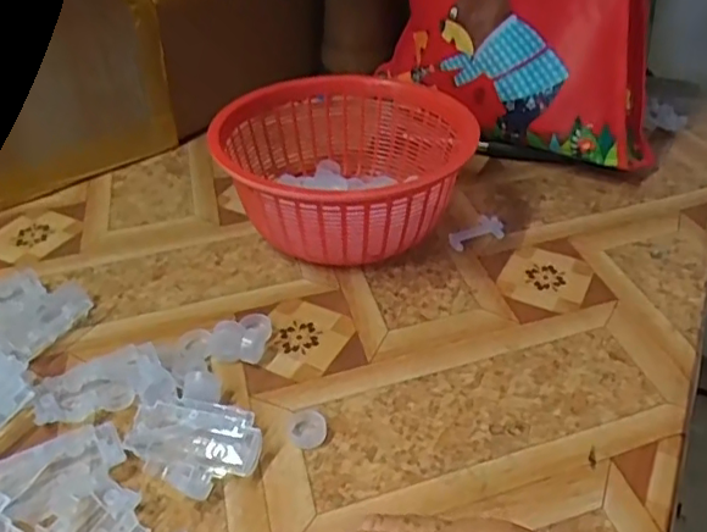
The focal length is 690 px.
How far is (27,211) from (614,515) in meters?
0.485

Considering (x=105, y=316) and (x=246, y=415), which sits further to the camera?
(x=105, y=316)

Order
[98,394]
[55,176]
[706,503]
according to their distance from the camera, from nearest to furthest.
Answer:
[98,394], [55,176], [706,503]

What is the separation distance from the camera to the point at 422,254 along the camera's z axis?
520mm

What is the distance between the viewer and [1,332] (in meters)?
0.427

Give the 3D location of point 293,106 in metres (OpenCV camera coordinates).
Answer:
(-0.052, -0.136, 0.590)

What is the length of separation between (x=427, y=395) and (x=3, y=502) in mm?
221

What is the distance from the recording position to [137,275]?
0.496m

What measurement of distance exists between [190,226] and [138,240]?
4.3cm

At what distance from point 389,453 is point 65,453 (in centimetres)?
16.9

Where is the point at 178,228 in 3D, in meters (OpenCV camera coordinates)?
(-0.139, -0.029, 0.547)

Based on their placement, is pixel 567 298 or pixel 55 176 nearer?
pixel 567 298

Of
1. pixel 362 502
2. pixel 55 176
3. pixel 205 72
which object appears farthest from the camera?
pixel 205 72

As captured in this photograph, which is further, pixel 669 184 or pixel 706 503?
pixel 706 503

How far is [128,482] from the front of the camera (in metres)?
0.350

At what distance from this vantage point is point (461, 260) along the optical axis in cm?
51.7

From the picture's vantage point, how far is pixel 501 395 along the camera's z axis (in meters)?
0.399

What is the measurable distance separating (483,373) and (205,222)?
0.265 m

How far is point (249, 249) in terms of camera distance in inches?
20.64

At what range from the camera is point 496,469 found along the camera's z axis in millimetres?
354

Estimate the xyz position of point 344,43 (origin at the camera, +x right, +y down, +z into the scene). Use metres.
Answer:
(-0.011, -0.263, 0.815)

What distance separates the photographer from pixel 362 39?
2.580 feet

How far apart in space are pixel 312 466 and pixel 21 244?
1.022 ft
